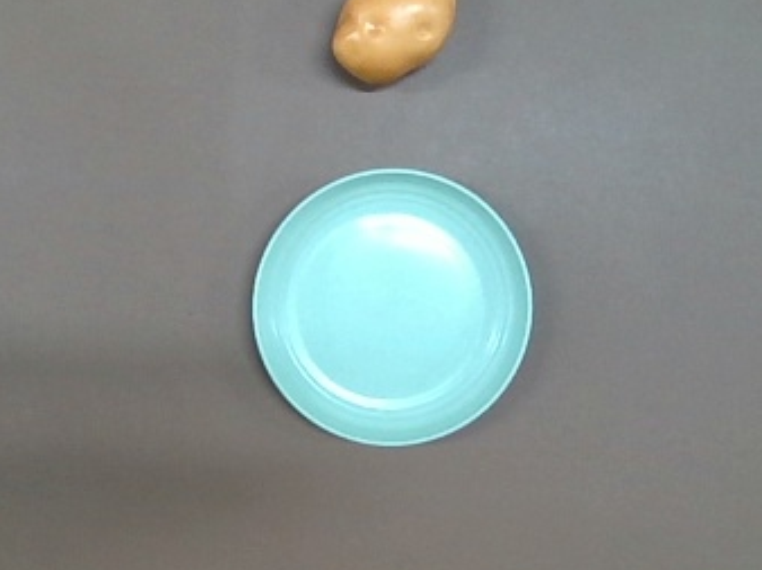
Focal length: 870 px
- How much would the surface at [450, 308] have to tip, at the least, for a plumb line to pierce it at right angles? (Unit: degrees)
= 3
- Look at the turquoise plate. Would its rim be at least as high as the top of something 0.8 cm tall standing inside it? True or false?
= true
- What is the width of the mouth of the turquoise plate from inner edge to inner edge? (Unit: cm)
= 18.4
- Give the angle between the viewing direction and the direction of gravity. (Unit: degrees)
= 4
